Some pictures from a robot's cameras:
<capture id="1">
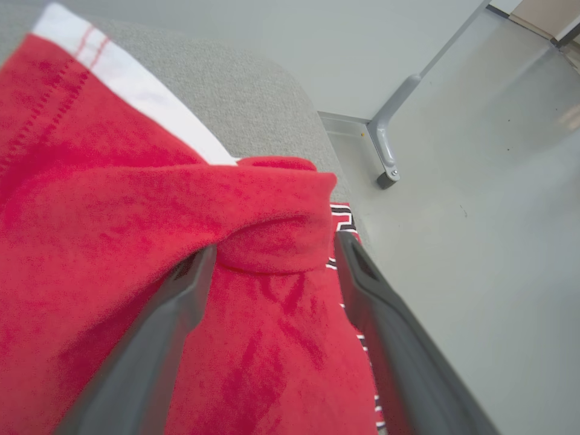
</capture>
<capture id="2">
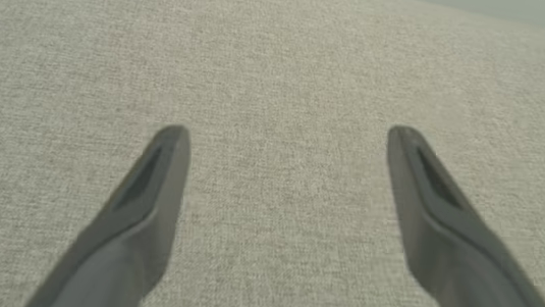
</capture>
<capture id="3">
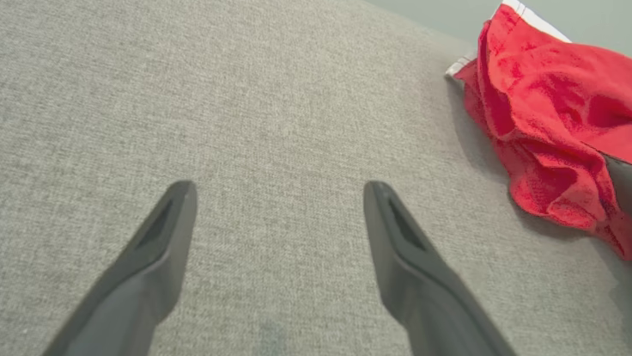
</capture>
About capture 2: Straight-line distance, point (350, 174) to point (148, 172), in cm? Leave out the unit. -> 14.2
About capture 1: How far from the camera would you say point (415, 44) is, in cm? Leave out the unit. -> 63.5
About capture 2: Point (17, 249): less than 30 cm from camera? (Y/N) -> Y
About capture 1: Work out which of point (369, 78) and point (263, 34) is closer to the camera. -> point (263, 34)
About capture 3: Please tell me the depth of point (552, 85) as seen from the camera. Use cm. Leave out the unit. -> 27.5
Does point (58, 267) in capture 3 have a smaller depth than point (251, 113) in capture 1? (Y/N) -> Y
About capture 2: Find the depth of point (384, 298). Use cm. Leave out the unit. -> 18.1
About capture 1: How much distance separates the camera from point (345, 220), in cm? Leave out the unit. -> 23.8
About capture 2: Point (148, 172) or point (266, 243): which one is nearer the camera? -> point (148, 172)
